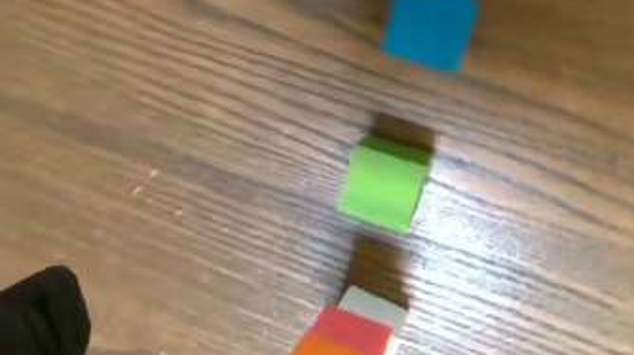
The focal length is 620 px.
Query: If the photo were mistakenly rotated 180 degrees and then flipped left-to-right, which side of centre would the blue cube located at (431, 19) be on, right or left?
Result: right
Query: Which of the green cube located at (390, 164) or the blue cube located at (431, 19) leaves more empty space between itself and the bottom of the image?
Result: the blue cube
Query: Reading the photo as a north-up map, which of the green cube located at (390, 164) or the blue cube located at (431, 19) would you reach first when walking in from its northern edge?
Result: the blue cube
